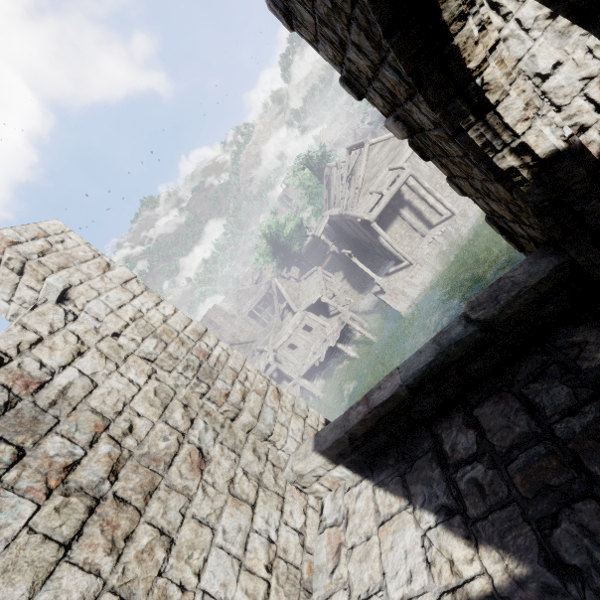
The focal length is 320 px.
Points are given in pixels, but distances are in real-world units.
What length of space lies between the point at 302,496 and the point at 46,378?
424 cm

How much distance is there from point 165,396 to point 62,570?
7.43 ft

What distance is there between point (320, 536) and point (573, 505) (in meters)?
3.52

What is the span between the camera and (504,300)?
3891 millimetres

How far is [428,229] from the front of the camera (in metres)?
26.1

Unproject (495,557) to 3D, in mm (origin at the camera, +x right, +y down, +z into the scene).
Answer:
(1794, 2372, 2921)

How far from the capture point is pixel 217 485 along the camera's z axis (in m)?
4.51

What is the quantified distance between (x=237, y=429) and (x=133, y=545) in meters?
2.21

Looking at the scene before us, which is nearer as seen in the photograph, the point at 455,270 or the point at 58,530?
the point at 58,530

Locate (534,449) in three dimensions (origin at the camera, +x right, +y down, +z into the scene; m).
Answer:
(2.39, 1.52, 3.24)

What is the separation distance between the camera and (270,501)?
4905 mm

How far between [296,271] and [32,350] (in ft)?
213

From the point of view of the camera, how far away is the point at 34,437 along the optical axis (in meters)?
3.48

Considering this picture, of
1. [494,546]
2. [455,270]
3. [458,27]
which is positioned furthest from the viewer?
[455,270]

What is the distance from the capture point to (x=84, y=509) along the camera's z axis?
3.35 m

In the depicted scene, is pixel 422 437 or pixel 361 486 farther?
pixel 361 486

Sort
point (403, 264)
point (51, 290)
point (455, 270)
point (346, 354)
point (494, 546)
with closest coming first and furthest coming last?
1. point (494, 546)
2. point (51, 290)
3. point (455, 270)
4. point (403, 264)
5. point (346, 354)

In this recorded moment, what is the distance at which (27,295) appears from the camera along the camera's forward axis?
193 inches

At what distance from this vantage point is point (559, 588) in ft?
8.06

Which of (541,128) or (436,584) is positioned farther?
(436,584)

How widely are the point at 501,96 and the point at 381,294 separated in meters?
23.6

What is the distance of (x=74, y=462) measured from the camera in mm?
3570

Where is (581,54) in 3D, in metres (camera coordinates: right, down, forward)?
(3.32, -2.90, 3.82)
